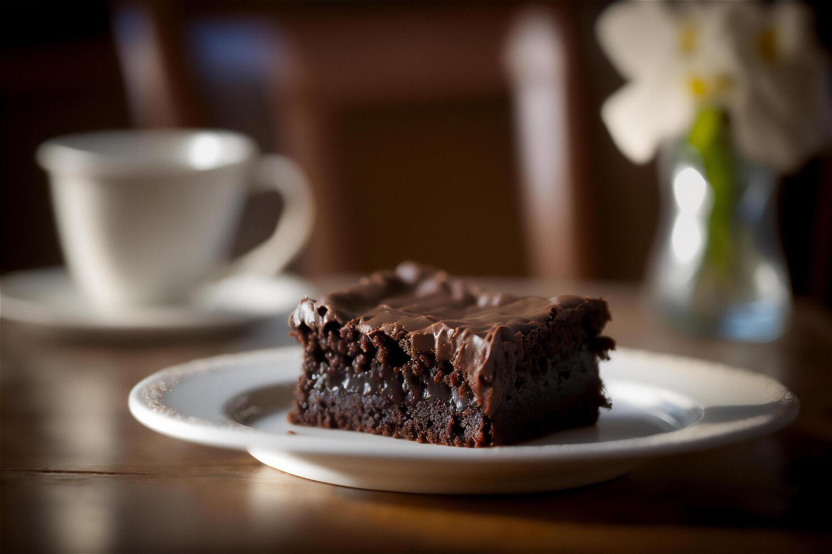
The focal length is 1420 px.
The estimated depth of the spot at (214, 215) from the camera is 0.57 m.
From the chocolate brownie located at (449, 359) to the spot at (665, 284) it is 0.19 m.
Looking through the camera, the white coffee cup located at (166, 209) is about 0.55 m away.
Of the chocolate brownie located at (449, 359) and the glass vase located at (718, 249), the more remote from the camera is the glass vase.
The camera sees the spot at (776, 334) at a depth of 0.53 m.
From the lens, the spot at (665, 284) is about 0.54 m away.
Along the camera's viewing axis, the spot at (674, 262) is 0.54 m out.
